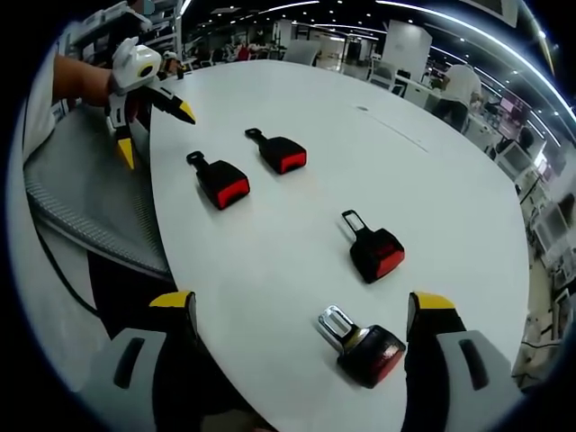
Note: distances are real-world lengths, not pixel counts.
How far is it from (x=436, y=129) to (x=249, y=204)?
3.000 ft

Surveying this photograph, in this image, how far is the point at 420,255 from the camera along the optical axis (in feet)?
0.711

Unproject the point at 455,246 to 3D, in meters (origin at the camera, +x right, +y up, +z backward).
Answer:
(0.274, -0.051, -0.232)

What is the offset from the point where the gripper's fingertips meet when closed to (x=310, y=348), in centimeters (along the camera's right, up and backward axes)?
(1.1, -5.8, -1.7)

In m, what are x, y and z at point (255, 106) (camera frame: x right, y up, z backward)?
(-0.107, 0.307, -0.466)

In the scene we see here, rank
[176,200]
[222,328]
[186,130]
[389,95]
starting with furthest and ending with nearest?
[389,95] > [186,130] > [176,200] > [222,328]

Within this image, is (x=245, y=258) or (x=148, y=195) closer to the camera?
(x=245, y=258)

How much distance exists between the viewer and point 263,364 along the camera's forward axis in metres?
0.129

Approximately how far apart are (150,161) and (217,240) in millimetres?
256

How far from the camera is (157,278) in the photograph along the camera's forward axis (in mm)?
165

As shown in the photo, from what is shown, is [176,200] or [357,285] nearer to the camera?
[357,285]

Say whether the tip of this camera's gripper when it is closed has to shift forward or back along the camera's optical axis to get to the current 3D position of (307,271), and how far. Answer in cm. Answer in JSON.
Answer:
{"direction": "forward", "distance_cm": 6.8}

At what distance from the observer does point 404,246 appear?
0.736ft

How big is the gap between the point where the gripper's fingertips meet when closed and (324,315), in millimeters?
57

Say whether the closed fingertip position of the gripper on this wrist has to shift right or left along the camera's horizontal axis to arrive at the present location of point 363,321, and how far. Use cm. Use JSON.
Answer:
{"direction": "right", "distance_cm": 6.6}

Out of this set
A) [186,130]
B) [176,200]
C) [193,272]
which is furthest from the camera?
[186,130]

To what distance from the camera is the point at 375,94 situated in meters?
0.715

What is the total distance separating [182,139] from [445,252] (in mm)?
544

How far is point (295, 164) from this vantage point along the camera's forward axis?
0.292 metres

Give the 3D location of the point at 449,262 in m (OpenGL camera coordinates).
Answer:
(0.236, -0.070, -0.211)

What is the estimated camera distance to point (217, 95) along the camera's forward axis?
543 millimetres

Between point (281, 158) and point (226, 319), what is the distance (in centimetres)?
22.1

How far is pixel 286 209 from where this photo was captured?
24.6 centimetres

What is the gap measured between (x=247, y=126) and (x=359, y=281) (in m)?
0.382

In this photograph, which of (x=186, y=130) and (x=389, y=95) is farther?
(x=389, y=95)

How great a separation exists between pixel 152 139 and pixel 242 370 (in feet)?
1.642

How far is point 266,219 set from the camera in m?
0.233
